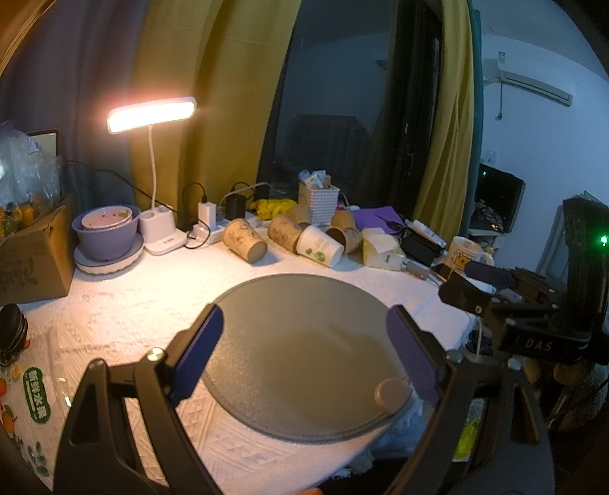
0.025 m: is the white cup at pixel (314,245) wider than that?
Yes
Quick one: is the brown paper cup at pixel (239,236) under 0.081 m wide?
Yes
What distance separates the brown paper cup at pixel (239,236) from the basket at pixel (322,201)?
0.304 m
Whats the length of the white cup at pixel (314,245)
0.097 m
